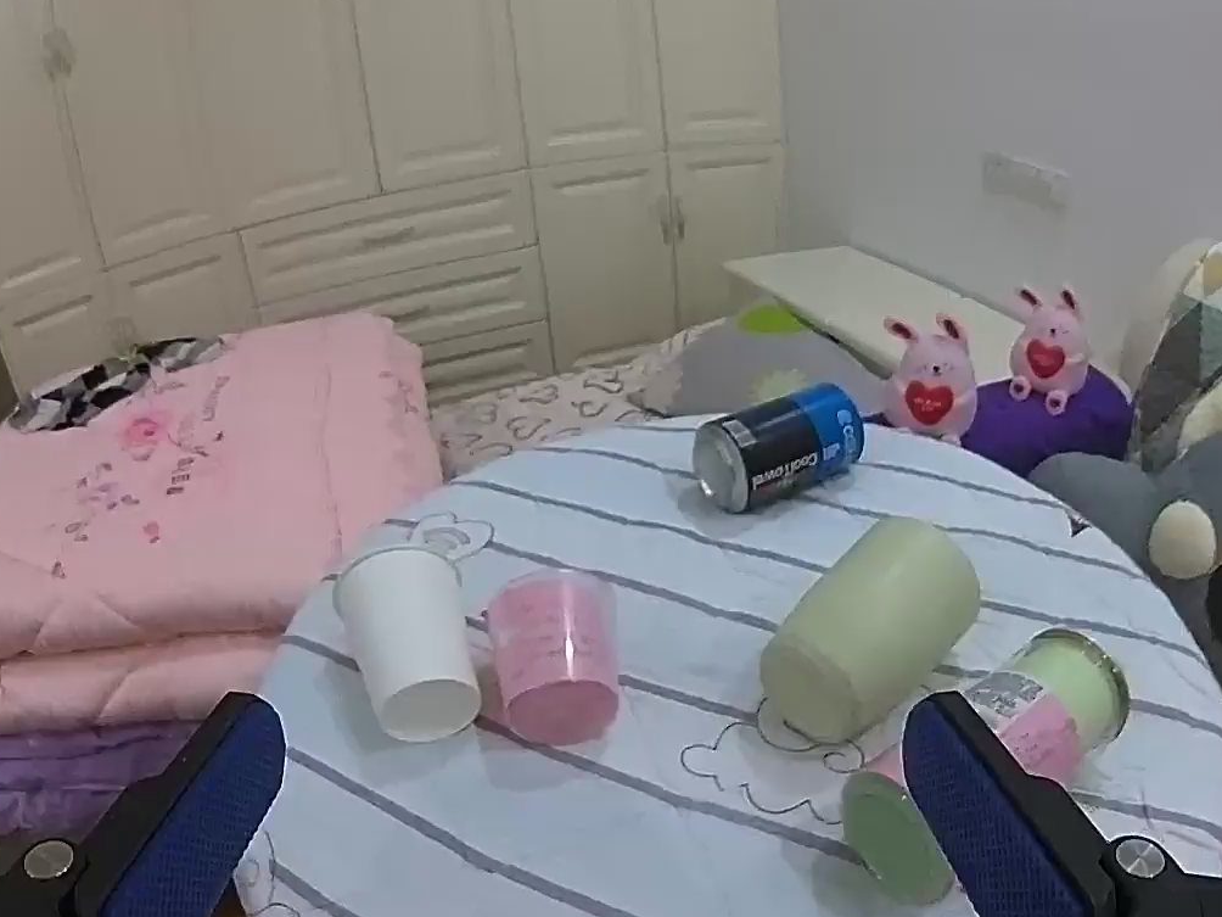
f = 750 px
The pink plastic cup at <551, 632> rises 54 millimeters from the table.
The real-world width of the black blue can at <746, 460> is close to 65 millimeters.
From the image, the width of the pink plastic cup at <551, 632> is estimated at 59 millimeters.
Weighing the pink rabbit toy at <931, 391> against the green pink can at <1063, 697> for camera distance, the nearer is the green pink can.
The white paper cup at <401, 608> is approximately 57 millimeters in width.
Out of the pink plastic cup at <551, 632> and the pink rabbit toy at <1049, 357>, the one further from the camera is the pink rabbit toy.
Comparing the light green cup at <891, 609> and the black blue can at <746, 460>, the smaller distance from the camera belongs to the light green cup.
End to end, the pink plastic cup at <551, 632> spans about 85 millimeters.
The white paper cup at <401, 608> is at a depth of 362 millimeters.
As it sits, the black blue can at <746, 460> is 60 millimeters tall.
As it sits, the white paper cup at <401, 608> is 63 millimeters tall.
